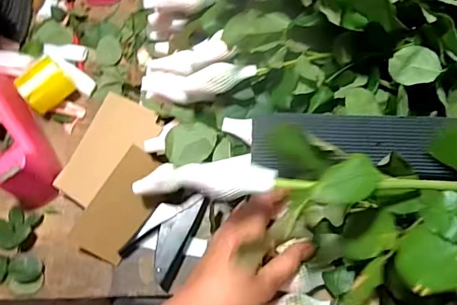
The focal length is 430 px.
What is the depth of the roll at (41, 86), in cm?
59.2
